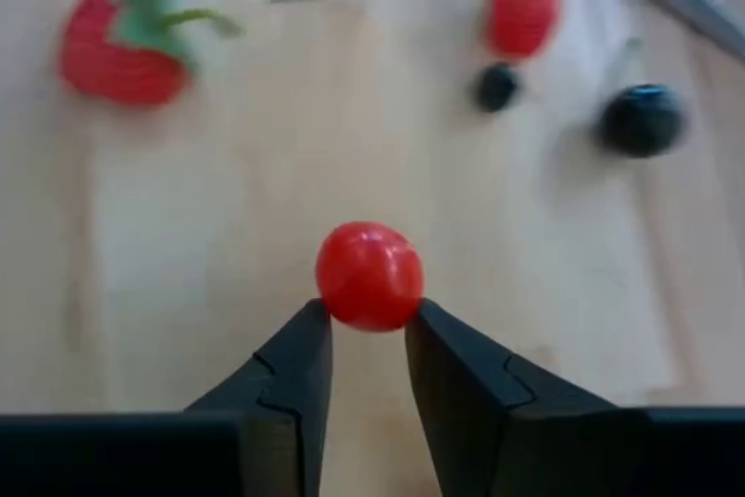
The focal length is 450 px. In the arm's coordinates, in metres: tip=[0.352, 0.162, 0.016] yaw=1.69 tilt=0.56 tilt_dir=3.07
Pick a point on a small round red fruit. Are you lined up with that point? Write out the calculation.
Small round red fruit: pixel (370, 278)
Going straight down, the gripper lands at: (376, 322)
Error right in the picture ≈ -0.005 m
Error up in the picture ≈ 0.009 m
Picture right, in the arm's axes = (cos(yaw), sin(yaw)) = (cos(1.69), sin(1.69)) = (-0.119, 0.993)
Picture up, in the arm's axes = (-sin(yaw), cos(yaw)) = (-0.993, -0.119)
Move = error right × picture right + error up × picture up = -0.005 × (-0.119, 0.993) + 0.009 × (-0.993, -0.119) = (-0.008, -0.006) m
Goal = tip + move = (0.352, 0.162) + (-0.008, -0.006) = (0.344, 0.156) m
Distance to move = √((-0.008)² + (-0.006)²) = 0.010 m
Lined up (within 0.02 m)? 0.010 < 0.02, so yes
